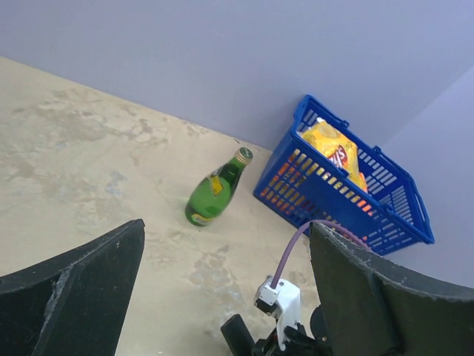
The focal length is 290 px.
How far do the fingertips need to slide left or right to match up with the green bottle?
Around 43mm left.
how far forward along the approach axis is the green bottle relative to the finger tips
About 236mm along the axis.
